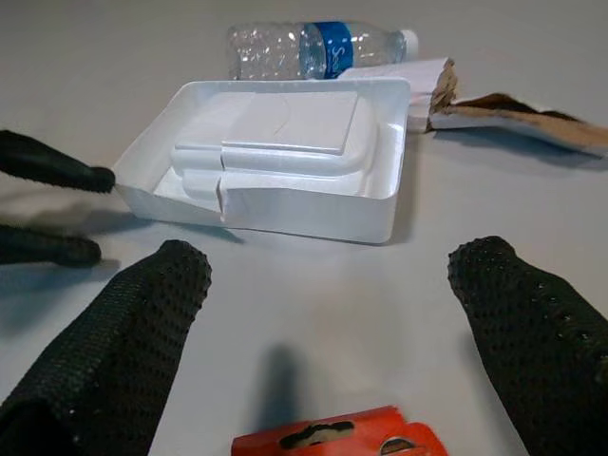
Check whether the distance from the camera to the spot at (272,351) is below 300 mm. Yep
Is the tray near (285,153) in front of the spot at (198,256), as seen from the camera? Nope
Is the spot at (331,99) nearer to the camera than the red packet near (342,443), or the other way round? In the comparison between the red packet near (342,443) and the spot at (331,99), the closer to the camera is the red packet near (342,443).
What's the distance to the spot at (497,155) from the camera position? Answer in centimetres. Measured from the camera, the spot at (497,155) is 21.1 cm away.
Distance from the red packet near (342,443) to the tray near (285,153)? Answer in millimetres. Taking depth into account, the tray near (285,153) and the red packet near (342,443) are 126 mm apart.
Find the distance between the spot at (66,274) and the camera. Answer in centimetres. Measured from the camera, the spot at (66,274) is 18.9 cm away.
